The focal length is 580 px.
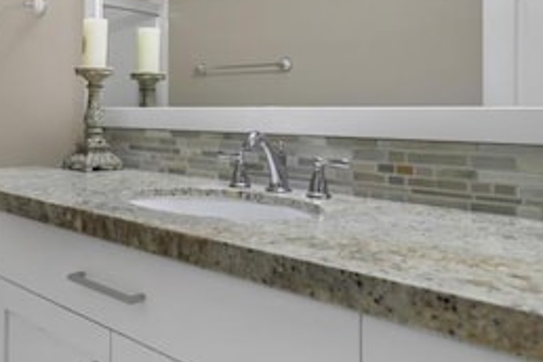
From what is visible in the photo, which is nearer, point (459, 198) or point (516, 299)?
point (516, 299)

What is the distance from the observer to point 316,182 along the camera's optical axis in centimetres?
127

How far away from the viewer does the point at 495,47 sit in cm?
115

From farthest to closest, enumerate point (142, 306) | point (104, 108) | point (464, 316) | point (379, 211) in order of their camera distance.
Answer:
1. point (104, 108)
2. point (379, 211)
3. point (142, 306)
4. point (464, 316)

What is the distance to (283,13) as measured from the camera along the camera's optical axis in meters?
1.40

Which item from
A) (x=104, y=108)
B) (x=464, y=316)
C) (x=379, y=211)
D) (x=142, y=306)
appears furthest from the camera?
(x=104, y=108)

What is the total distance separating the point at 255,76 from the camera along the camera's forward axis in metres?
1.44

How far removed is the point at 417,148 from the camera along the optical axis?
1.24 m

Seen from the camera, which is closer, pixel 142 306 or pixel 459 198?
pixel 142 306

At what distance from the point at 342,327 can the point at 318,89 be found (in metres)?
0.76

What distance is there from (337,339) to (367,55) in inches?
29.7

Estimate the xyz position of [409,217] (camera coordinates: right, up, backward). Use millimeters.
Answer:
(208, -53, -1054)

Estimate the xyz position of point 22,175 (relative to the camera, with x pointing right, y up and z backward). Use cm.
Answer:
(-65, 1, -142)

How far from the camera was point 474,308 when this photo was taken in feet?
1.95

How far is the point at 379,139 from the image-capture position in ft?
4.18

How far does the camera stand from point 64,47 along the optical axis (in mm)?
1841

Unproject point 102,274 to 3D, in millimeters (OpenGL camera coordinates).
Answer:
(-280, -153, -935)

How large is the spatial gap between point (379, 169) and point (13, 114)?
1.44 metres

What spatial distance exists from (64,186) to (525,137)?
34.8 inches

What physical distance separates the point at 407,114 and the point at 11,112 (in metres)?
1.51

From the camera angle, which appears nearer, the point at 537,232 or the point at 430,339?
the point at 430,339

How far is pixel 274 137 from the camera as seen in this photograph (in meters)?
1.40

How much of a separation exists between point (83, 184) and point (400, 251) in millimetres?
800
